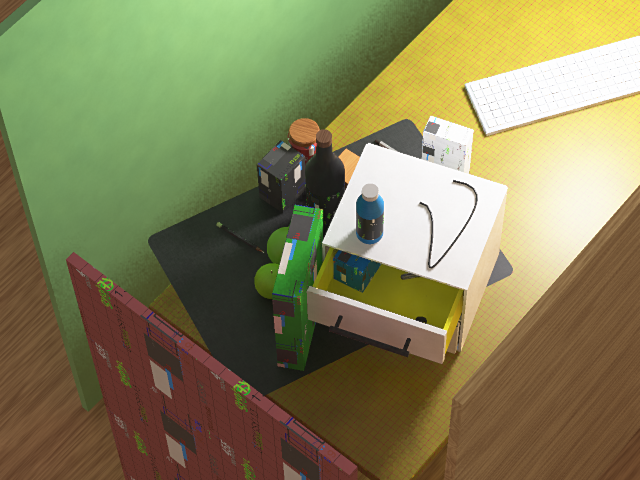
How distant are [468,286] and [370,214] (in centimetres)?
22.2

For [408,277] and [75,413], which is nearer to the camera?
[408,277]

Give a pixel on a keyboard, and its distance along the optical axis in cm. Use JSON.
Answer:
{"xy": [557, 86], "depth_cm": 380.2}

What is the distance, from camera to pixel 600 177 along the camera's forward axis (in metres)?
3.703

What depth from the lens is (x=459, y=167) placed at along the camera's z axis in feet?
11.914

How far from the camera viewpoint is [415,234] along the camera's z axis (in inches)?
132.31

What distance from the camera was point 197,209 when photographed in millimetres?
4251

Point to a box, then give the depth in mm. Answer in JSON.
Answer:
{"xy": [281, 176], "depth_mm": 3573}

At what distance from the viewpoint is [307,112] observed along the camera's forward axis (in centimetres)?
444.3

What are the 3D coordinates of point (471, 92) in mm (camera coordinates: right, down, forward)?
(312, -304, 3798)

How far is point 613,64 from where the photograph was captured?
382.4 cm

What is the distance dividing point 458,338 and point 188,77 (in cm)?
82.7

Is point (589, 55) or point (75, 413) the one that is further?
point (75, 413)

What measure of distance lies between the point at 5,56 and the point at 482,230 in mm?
911

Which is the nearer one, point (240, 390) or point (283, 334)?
point (240, 390)

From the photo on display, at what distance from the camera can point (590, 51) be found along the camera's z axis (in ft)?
12.619

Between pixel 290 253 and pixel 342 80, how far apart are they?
128.0cm

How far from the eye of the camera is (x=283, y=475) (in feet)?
10.594

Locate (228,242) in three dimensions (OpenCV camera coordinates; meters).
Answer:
(-0.181, 0.005, 3.640)
